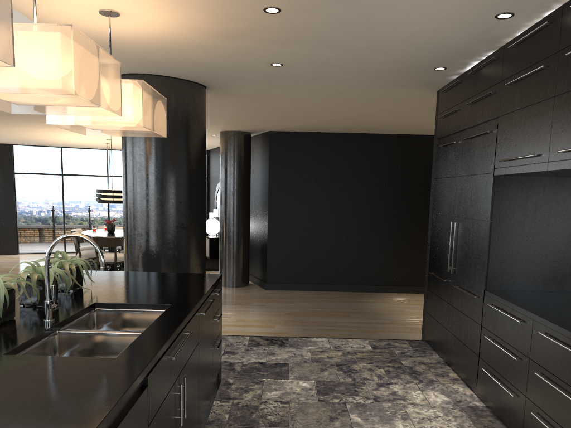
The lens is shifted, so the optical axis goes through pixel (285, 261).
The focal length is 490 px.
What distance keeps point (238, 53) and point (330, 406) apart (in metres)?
2.70

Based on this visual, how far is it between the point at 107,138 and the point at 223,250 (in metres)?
3.79

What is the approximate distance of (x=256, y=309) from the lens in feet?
23.6

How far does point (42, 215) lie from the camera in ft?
41.4

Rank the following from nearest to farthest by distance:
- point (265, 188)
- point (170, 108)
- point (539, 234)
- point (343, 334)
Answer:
1. point (539, 234)
2. point (170, 108)
3. point (343, 334)
4. point (265, 188)

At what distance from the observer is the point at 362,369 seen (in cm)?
418

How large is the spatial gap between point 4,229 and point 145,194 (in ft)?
31.2

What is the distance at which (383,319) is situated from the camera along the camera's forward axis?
679 cm

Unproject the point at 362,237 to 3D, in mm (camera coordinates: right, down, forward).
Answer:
(1331, -417, 8543)

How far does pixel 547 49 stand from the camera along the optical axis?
9.06 feet

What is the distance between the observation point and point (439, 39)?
3292 mm

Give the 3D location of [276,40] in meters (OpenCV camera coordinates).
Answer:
(-0.06, -1.53, 3.40)

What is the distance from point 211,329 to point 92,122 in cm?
146

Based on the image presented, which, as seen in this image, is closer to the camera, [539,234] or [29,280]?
[29,280]

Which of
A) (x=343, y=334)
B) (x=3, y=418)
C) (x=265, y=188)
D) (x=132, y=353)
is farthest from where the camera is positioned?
(x=265, y=188)

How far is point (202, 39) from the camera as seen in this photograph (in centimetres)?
342

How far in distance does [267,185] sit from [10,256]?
7.45 meters

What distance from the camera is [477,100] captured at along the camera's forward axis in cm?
379

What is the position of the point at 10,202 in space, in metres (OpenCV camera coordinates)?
(-6.82, -1.47, 12.23)

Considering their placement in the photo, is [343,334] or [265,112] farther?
[265,112]

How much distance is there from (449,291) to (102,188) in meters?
11.0

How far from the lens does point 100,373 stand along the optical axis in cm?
167
